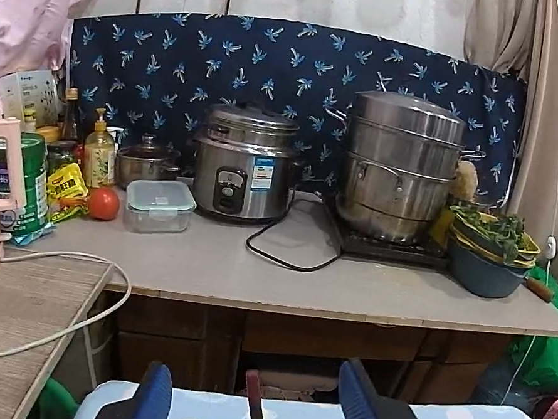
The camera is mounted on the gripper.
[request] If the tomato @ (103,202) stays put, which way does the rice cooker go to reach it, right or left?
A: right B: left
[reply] B
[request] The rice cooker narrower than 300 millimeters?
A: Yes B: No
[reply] A
